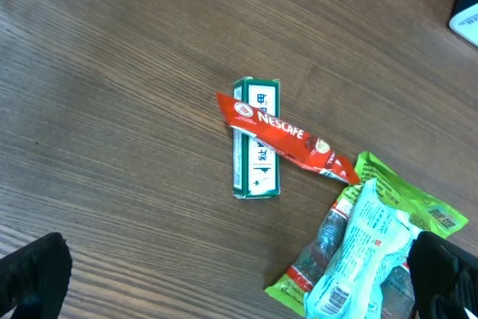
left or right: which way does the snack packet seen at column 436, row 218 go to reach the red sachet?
left

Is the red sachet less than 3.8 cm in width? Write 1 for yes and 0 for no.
1

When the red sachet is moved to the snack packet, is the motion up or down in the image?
down

